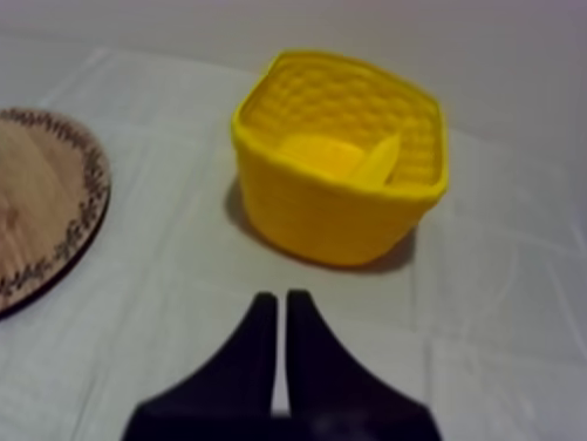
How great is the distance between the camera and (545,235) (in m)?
0.493

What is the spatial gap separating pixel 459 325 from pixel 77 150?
1.329 feet

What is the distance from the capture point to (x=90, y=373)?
280 millimetres

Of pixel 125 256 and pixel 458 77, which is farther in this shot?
pixel 458 77

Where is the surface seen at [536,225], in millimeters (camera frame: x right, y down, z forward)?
(296, 6, 502)

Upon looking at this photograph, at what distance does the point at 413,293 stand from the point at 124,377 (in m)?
0.249

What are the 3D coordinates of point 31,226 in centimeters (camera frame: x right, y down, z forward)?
(-23.0, 0.5, 35.2)

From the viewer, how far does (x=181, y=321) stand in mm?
327

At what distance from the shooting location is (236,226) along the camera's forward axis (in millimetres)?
409

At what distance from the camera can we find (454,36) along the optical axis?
0.546 m

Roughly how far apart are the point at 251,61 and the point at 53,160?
32.4cm

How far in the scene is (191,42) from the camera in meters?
0.617

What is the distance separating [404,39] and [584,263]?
370mm

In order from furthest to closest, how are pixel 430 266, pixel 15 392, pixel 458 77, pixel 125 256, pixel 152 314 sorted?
pixel 458 77, pixel 430 266, pixel 125 256, pixel 152 314, pixel 15 392

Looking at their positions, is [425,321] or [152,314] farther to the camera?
[425,321]

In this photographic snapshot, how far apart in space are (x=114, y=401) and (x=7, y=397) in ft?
0.257

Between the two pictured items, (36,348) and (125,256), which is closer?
(36,348)

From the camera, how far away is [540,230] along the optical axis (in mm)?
499

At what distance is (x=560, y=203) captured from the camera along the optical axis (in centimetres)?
55.2

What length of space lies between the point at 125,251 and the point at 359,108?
288 mm

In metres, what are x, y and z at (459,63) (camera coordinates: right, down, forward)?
(0.227, -0.214, 0.568)

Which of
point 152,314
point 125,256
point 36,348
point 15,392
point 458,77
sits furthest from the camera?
point 458,77

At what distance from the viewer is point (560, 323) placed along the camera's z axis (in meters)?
0.395
